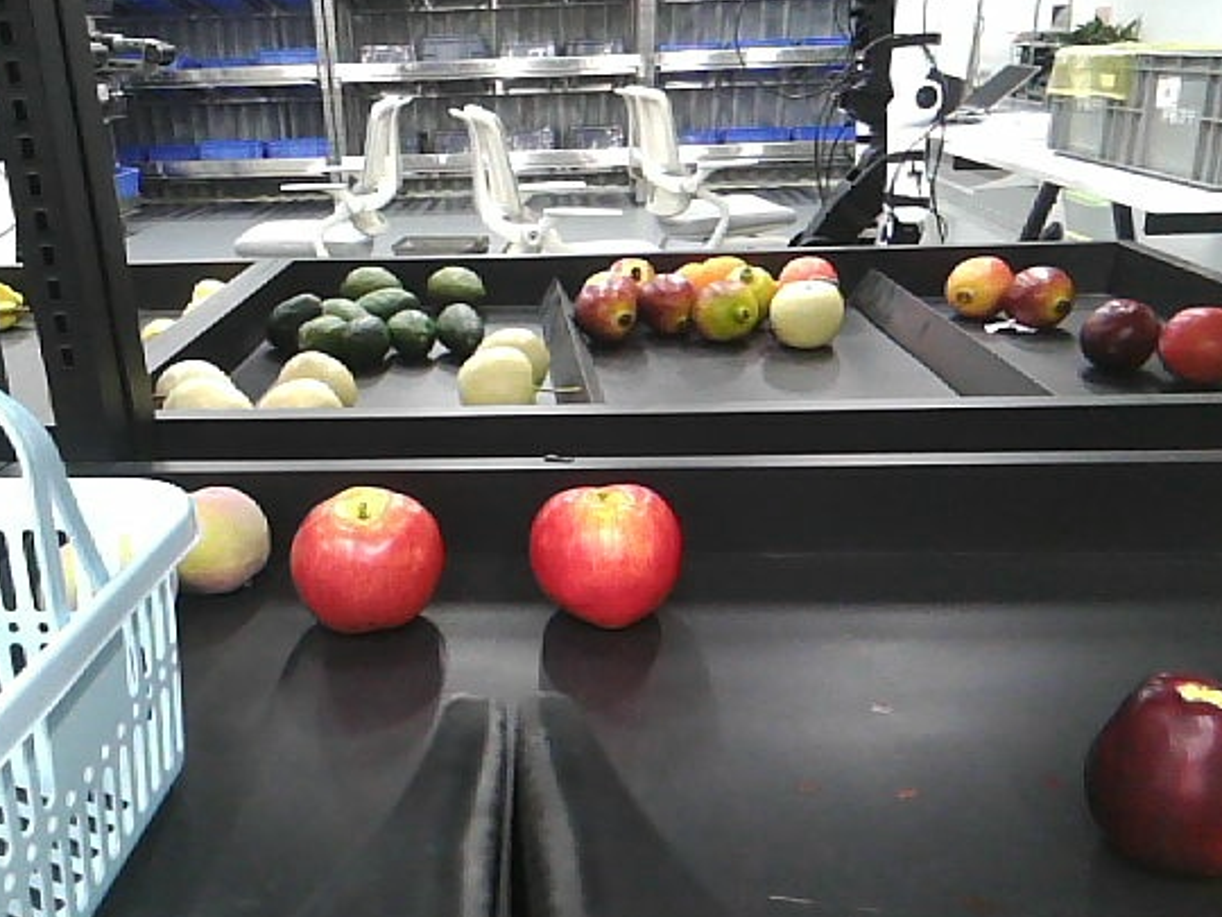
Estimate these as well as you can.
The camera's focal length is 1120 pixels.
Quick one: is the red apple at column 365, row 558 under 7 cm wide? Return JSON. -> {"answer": false}
